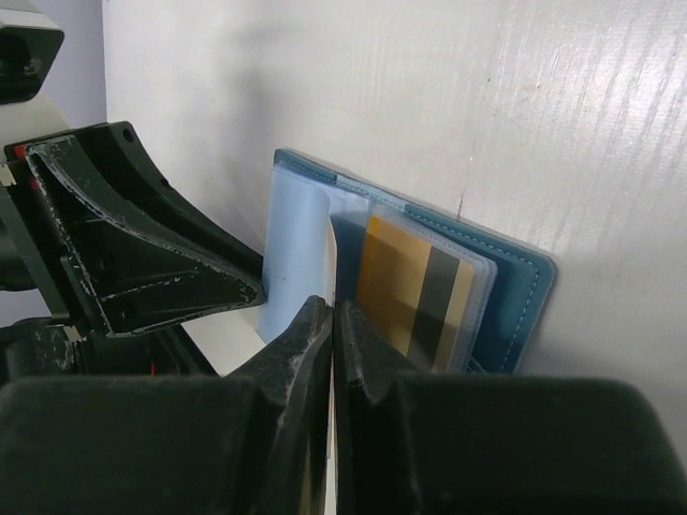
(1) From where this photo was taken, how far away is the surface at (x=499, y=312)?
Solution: around 5.3 inches
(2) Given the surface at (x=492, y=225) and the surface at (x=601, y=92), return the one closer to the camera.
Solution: the surface at (x=601, y=92)
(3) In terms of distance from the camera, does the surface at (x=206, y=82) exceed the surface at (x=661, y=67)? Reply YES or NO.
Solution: YES
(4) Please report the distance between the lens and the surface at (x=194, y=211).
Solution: around 9.4 inches
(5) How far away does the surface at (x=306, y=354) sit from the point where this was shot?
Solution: around 3.5 inches
